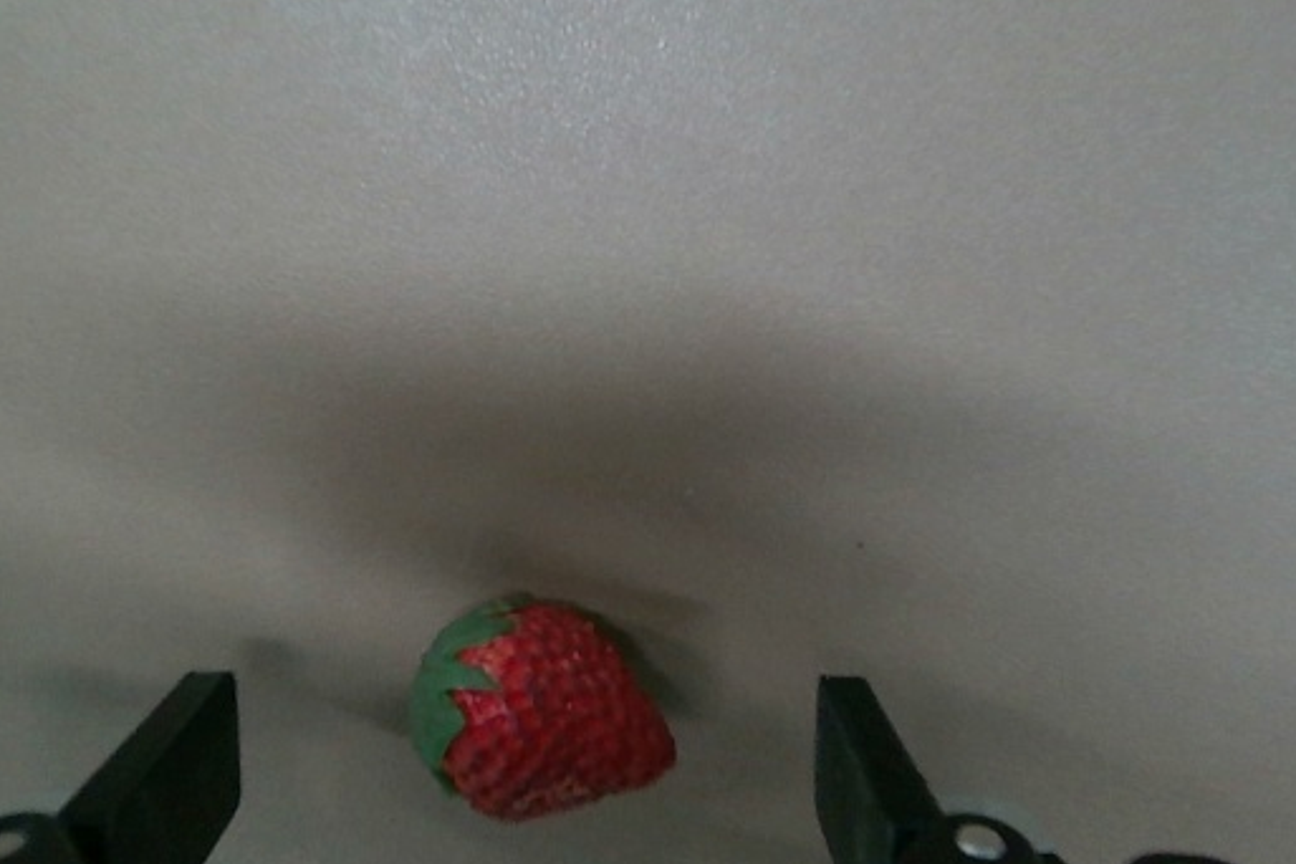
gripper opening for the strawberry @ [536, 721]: 3 centimeters
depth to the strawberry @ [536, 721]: 14 centimeters
